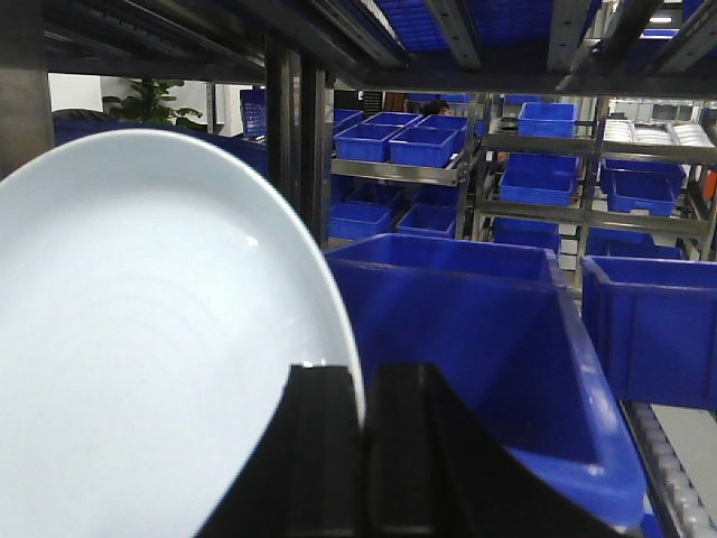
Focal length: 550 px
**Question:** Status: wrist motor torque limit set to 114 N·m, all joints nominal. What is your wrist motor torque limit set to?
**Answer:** My wrist motor torque limit is set to 114 N·m.

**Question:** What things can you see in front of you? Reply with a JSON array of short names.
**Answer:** ["white round dish", "blue plastic crates", "metal shelves", "green plant", "black gripper fingers"]

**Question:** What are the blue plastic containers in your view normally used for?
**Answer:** They are normally used for storing and carrying items.

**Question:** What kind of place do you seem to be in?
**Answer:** I seem to be in a storage or warehouse-like area with racks of shelving.

**Question:** Depth estimate for the spot at column 85, row 159, please. Roughly is fine. Write numbers in words.
**Answer:** one hundred fifty-six millimetres

